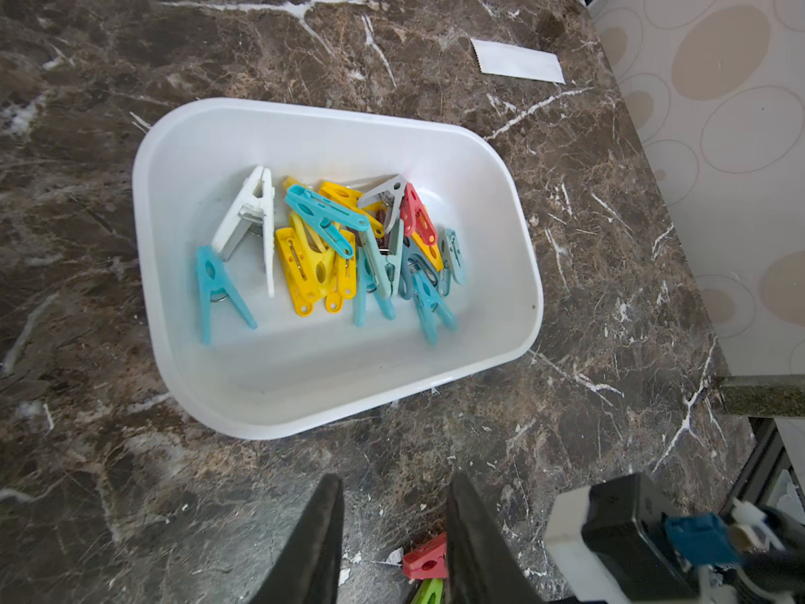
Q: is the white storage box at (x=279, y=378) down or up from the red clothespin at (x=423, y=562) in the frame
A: up
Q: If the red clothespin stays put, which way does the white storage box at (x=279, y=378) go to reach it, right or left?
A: right
